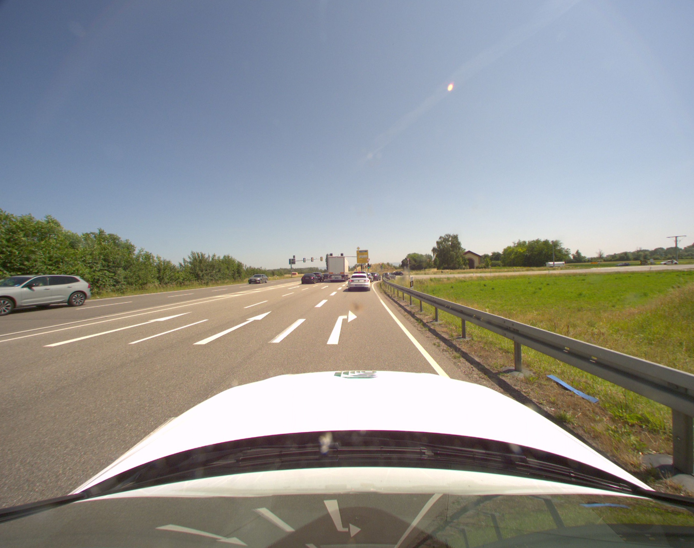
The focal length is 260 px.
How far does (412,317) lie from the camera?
8821 mm

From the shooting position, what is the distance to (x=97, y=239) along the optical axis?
25.2 metres

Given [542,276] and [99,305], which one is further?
[542,276]

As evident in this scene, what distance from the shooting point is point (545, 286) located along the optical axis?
123 feet

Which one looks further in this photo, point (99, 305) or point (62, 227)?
point (62, 227)

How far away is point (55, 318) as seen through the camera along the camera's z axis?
32.4ft

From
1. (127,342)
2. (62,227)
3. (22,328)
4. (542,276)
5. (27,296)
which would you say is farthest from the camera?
(542,276)

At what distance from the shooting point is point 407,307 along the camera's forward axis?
11.2 metres

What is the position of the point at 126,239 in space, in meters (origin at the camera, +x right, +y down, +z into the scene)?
(-22.37, -3.22, 25.82)

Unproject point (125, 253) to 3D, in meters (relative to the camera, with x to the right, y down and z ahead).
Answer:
(-20.83, -1.72, 23.94)

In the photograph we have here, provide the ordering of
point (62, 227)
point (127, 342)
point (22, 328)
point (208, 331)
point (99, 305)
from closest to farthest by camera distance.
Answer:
point (127, 342)
point (208, 331)
point (22, 328)
point (99, 305)
point (62, 227)

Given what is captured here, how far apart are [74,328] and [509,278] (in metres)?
66.8

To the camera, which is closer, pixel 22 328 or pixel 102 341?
pixel 102 341

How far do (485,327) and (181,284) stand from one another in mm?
35605

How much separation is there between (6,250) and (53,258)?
220cm

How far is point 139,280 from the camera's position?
25.1 m

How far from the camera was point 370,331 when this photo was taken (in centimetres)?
661

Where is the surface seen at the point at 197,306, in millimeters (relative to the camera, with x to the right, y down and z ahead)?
(-7588, 1656, 12782)

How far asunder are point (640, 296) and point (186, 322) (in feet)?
121

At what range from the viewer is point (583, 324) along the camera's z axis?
467 inches

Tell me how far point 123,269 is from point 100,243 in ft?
11.2

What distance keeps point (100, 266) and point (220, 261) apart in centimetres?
2029

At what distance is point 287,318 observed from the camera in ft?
28.9
